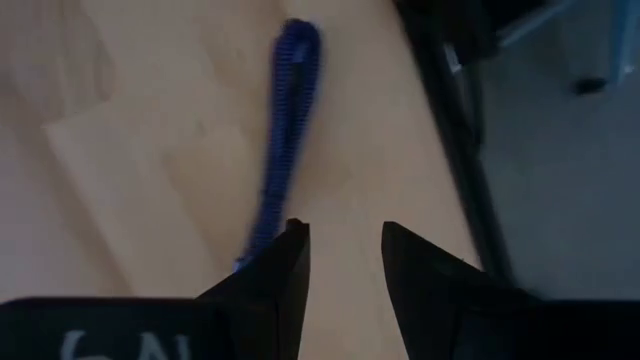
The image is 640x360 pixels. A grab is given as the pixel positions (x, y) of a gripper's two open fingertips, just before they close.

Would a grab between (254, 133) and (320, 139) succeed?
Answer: Yes

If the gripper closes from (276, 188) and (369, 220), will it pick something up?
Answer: No

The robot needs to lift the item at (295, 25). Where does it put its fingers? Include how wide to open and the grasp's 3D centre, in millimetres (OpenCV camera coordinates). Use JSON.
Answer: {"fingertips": [[251, 134], [323, 142]], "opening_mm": 41, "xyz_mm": [-20, -26, 185]}

